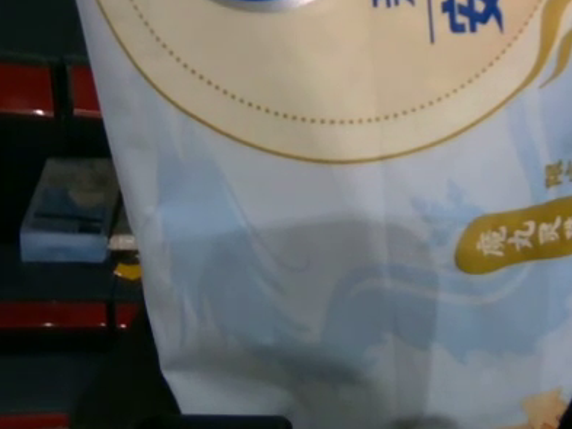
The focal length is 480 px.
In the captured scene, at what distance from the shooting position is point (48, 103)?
396 mm

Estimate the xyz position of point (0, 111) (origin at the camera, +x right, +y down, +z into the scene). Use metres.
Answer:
(-0.227, -0.083, 0.393)

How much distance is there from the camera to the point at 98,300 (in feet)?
2.37

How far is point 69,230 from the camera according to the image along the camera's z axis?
726 millimetres

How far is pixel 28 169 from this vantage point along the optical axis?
81.2cm

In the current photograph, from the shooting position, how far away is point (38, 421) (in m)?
1.00

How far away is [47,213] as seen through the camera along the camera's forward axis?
73.8cm

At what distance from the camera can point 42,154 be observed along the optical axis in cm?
80.8

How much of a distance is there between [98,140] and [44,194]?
122 millimetres

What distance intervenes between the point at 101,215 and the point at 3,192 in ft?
0.57

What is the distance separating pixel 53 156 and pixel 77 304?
26.2 cm

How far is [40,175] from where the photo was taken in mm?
813

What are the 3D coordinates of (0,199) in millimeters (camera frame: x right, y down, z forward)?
(-452, -23, 783)
